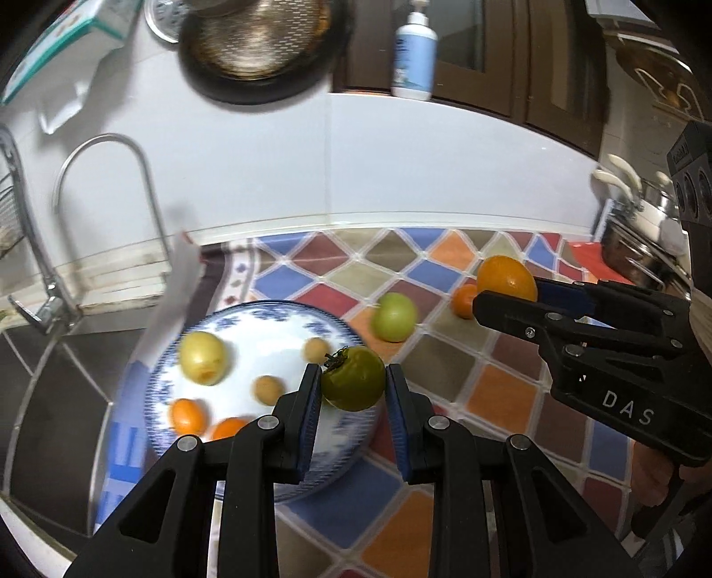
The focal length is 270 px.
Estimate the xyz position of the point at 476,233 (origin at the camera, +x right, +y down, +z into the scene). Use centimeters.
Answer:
(21.7, -12.1, 43.3)

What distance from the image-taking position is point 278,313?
11.66 inches

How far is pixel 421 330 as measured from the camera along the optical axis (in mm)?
297

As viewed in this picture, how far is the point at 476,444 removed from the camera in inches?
2.65

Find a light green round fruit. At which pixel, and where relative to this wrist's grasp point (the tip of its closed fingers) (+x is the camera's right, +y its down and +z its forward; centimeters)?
(394,317), offset (4.0, -2.1, 12.8)

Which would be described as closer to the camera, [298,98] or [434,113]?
[298,98]

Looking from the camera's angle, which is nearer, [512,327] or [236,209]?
[512,327]

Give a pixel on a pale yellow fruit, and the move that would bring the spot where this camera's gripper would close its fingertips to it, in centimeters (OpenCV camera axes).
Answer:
(205, 358), offset (-12.5, 1.2, 7.5)

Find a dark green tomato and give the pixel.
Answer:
[353, 378]

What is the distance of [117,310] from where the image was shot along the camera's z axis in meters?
0.32

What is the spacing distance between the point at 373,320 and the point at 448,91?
16.80 inches

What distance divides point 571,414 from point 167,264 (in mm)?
582

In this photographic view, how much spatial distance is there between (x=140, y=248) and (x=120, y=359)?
0.19 m

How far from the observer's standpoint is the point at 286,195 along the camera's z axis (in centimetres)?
36.9

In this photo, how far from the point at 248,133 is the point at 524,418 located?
463 mm

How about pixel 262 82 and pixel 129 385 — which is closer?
pixel 129 385

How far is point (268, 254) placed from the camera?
0.39m

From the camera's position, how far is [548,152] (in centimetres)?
38.0

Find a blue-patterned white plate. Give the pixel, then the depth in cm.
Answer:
(263, 311), 29.7 cm

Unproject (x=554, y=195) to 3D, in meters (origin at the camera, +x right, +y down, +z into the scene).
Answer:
(0.442, -0.235, 0.446)

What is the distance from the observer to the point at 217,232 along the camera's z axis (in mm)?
375
